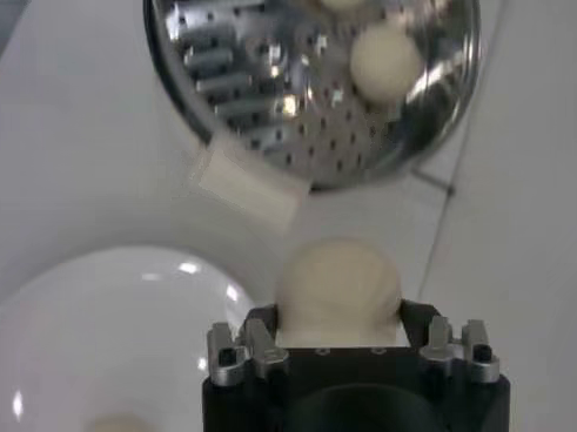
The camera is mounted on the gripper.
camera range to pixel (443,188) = 0.602 metres
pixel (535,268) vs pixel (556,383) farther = pixel (535,268)
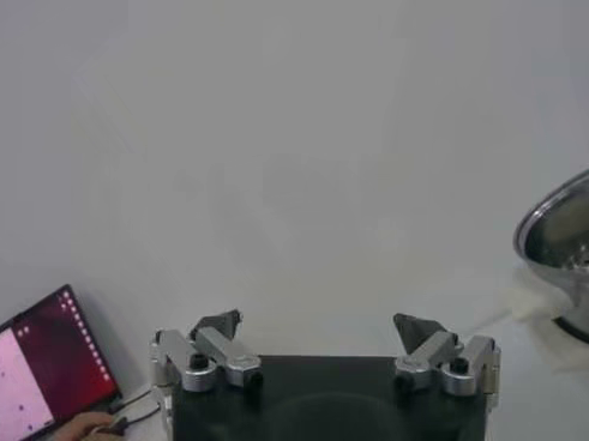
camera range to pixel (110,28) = 0.689 metres
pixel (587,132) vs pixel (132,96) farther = pixel (132,96)
